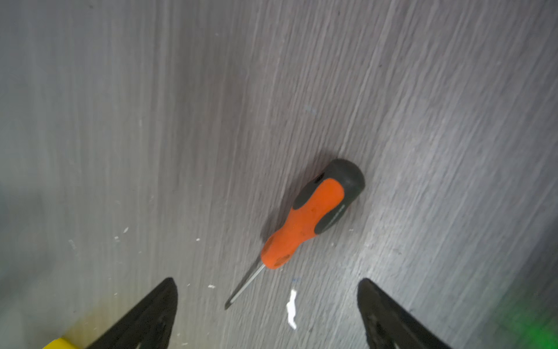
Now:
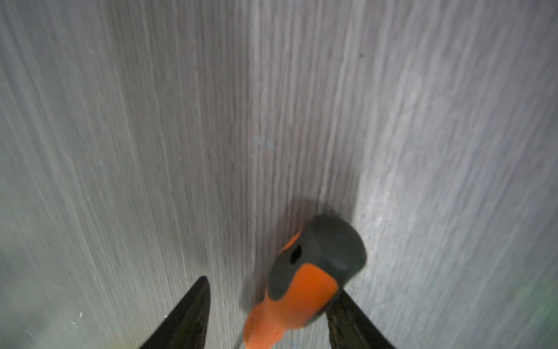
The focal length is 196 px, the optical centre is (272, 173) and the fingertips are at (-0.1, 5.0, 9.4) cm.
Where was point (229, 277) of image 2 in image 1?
[259, 209]
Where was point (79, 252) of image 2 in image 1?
[149, 172]
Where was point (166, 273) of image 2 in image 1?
[211, 199]
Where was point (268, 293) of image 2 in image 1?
[293, 207]
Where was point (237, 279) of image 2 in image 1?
[265, 212]
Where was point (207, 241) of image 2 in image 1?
[251, 176]
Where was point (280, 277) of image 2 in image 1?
[305, 192]
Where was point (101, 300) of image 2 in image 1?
[149, 218]
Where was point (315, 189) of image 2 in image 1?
[337, 147]
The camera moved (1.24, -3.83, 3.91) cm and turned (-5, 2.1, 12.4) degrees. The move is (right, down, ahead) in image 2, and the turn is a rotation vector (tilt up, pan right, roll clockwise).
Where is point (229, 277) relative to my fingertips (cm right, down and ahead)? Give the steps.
Match in image 1: (259, 209)
Lens distortion: small
With the camera's turn undone = (259, 209) rotated by (5, -2.1, -12.4) degrees = (258, 194)
Disparity in y = 194 - 277 = -83 px
Pixels from centre = 194 - 173 = 21 px
Depth = (focal length · move down - pixels from centre · move ahead) / disparity = (196 · (-3.83) - 21 · 3.91) / (-83) = (-750.68 - 82.11) / (-83) = -832.79 / (-83) = 10.0 cm
Right of the camera ≈ -2.2 cm
Down from the camera ≈ 5.0 cm
From the fingertips = (right, down, depth) - fingertips = (-2.2, 5.0, 10.0) - (-0.1, 5.0, 9.4) = (-2.1, 0.0, 0.6) cm
Would closing now pinch that exact spot? maybe
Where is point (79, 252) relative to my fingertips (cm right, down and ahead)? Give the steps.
Match in image 1: (149, 172)
Lens distortion: small, but non-square pixels can throw off triangulation
Depth ≈ 12.2 cm
Right of the camera ≈ -12.0 cm
Down from the camera ≈ 4.6 cm
From the fingertips = (right, down, depth) - fingertips = (-12.0, 4.6, 12.2) - (-0.1, 5.0, 9.4) = (-11.9, -0.4, 2.8) cm
Would closing now pinch that exact spot? no
